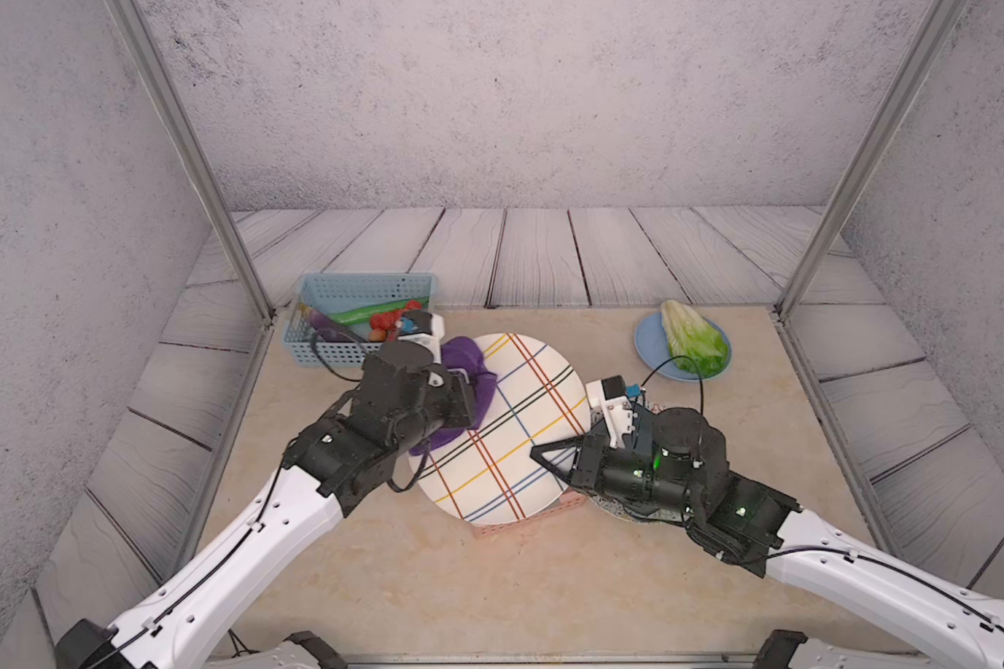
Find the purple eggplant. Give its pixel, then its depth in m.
(327, 329), 1.173 m
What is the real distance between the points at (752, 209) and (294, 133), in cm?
87.4
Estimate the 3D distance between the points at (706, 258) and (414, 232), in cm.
61.8
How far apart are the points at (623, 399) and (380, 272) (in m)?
0.70
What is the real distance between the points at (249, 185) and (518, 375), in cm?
67.5
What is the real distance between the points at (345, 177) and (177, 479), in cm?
61.2
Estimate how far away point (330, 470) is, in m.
0.50
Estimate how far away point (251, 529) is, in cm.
45.4
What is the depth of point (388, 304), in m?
1.24
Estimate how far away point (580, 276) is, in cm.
120.4
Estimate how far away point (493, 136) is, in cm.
97.2
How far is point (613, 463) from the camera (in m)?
0.63
